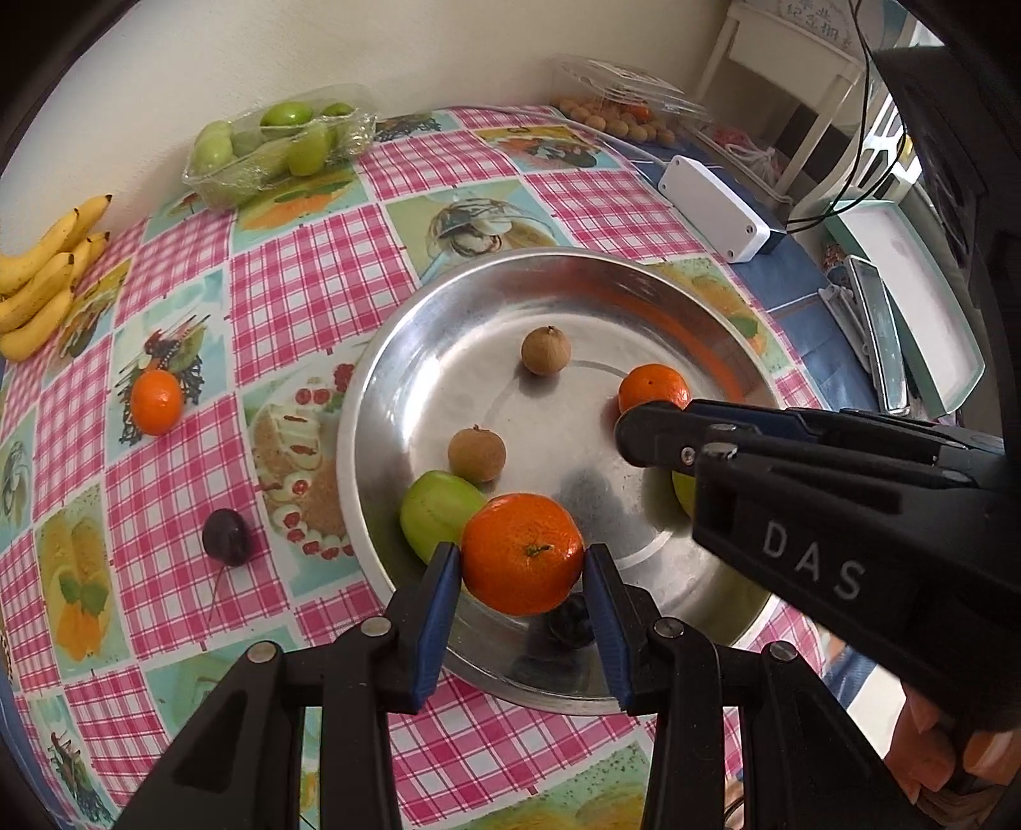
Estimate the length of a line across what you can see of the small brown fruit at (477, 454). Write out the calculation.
Physical size ≈ 2.5 cm
Opposite edges: (450, 442), (503, 466)
Apparent size = √((503 − 450)² + (466 − 442)²) = 58 px
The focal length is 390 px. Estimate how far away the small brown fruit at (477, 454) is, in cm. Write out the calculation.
Distance from the camera = focal length × physical size ÷ apparent size = 390 × 2.5 ÷ 58 = 16.8 cm
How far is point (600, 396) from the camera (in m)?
0.21
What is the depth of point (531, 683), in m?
0.13
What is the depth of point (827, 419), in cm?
10.3
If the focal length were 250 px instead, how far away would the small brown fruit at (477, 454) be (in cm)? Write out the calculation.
Distance from the camera = focal length × physical size ÷ apparent size = 250 × 2.5 ÷ 58 = 10.8 cm
